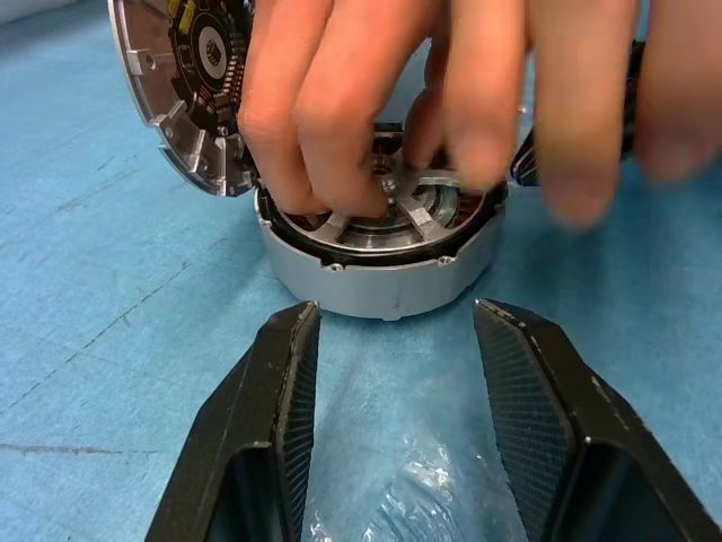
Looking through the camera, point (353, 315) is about 0.155 metres away.
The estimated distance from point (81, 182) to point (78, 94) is 0.129 metres.
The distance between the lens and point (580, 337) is 0.155 metres.
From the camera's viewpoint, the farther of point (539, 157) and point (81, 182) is point (81, 182).
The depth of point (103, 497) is 0.127 metres.
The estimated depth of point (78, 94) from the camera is 0.328 metres.
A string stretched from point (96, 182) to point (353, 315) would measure 0.183 metres.
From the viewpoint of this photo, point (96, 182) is 0.245 metres away.
